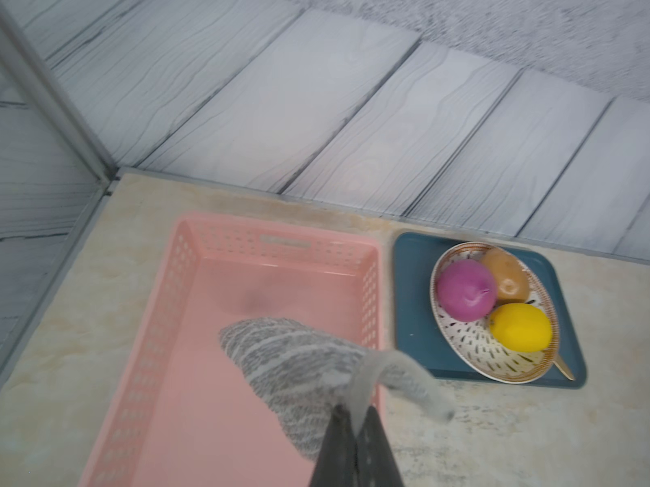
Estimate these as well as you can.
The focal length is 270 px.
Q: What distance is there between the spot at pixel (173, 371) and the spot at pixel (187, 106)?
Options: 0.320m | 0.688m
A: 0.320m
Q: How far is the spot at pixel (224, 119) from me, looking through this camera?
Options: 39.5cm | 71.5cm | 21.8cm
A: 39.5cm
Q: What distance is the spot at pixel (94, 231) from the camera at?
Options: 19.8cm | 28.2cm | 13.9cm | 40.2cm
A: 40.2cm
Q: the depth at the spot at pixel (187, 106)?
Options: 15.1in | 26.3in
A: 15.1in
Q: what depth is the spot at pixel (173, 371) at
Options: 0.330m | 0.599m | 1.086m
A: 0.330m
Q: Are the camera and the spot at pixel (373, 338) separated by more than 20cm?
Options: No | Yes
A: Yes
